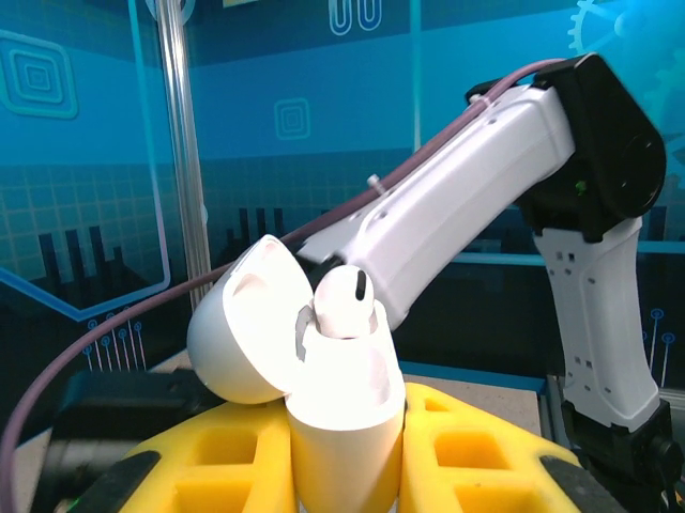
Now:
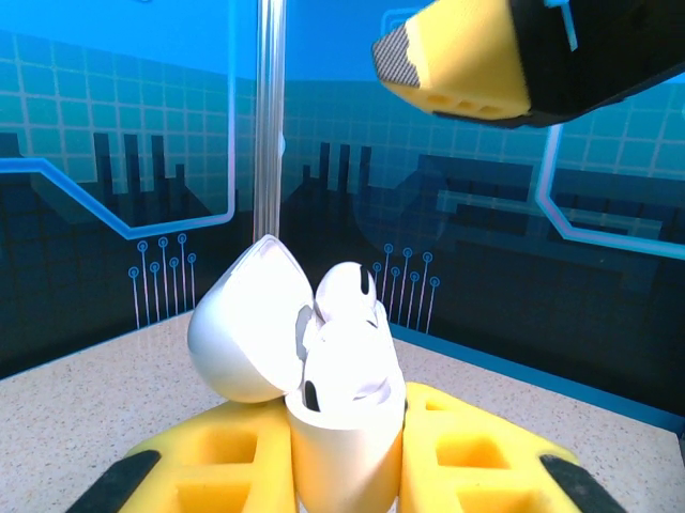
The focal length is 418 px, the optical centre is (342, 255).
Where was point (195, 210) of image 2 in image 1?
[135, 283]
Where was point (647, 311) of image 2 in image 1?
[505, 306]
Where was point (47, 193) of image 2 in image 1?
[3, 295]
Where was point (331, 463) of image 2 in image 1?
moved
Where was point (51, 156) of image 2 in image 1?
[5, 262]
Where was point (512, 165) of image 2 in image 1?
hidden
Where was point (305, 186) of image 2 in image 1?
[230, 246]
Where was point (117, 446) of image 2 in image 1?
hidden
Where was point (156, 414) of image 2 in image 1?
hidden
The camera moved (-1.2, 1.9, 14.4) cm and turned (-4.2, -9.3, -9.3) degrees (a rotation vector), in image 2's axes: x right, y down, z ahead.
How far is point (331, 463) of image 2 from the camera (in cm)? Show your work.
Match in image 1: it moved, so can't triangulate
Estimated depth ≈ 6.5 cm
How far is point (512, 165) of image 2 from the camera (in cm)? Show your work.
Match in image 1: hidden, so can't triangulate
Estimated depth ≈ 60.1 cm
